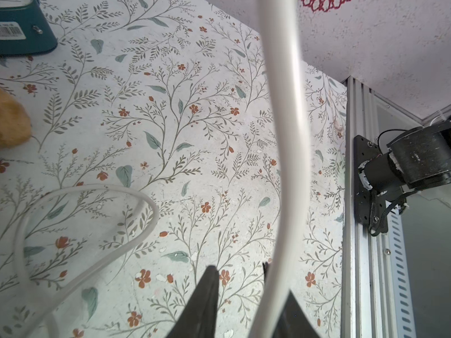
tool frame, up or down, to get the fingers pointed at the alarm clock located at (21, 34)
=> It's up.
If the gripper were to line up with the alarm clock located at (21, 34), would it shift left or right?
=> Left.
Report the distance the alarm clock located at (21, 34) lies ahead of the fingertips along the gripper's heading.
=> 22.6 cm or so.
